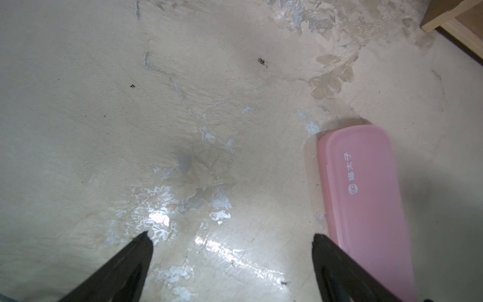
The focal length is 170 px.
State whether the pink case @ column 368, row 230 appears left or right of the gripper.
right
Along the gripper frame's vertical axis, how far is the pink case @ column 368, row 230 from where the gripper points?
5.7 centimeters down
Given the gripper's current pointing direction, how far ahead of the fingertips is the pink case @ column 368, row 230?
about 5.3 centimeters
